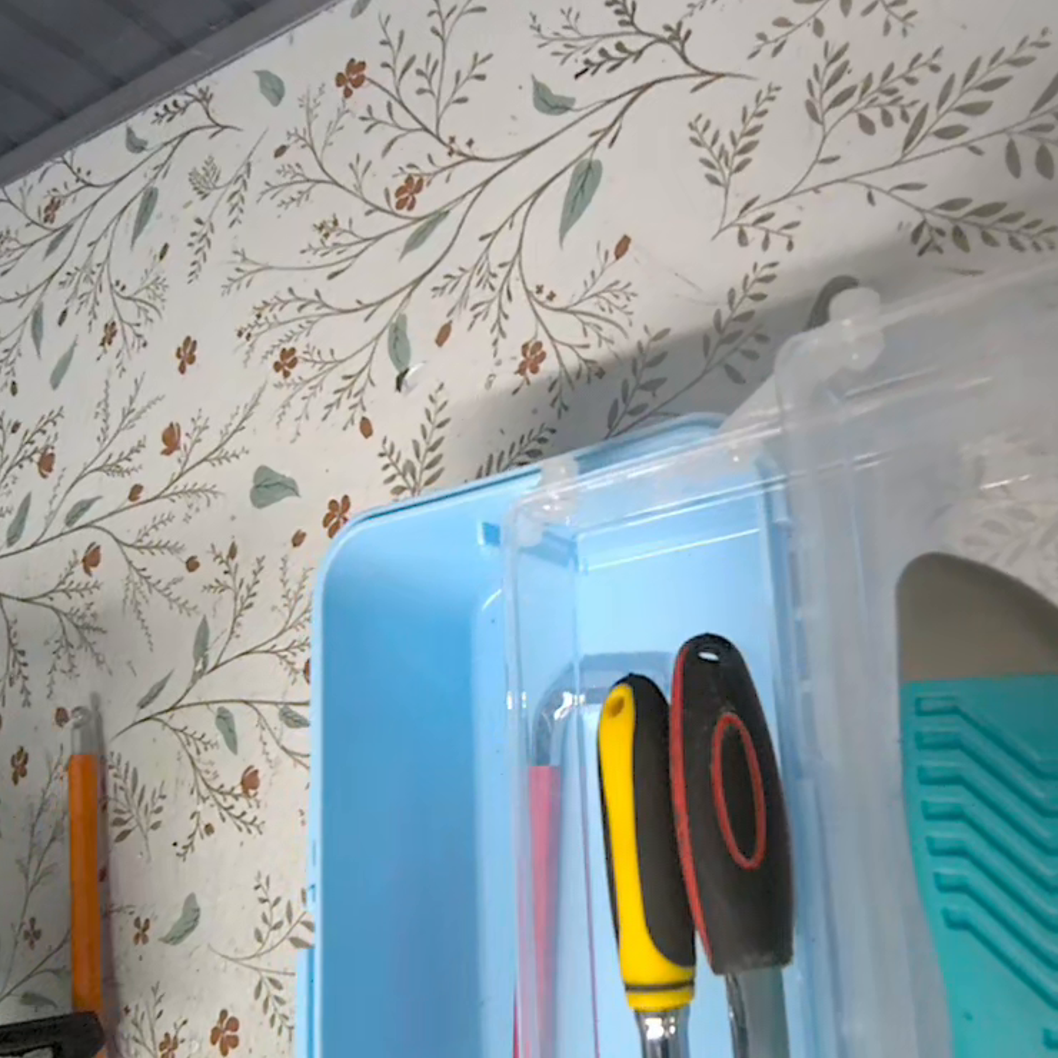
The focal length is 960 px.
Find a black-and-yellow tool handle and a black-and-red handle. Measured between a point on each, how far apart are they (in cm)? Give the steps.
Black-and-yellow tool handle: pixel (651, 912), depth ≈ 20.4 cm
Black-and-red handle: pixel (727, 764), depth ≈ 20.0 cm
Difference in the image plane ≈ 3.4 cm
Depth difference = 20.4 − 20.0 = 0.4 cm
Straight-line distance = √(difference in the image plane² + depth difference²) = √(3.4² + 0.4²) = 3.4 cm
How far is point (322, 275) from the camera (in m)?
0.428
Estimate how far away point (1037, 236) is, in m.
0.277
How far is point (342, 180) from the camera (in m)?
0.432
